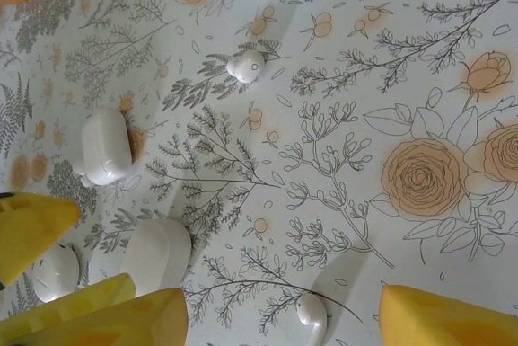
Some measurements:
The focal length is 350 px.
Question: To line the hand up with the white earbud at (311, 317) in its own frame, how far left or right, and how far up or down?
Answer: Right: 0.6 inches, down: 2.9 inches.

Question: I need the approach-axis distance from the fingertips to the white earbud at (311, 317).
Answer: 2.5 inches.

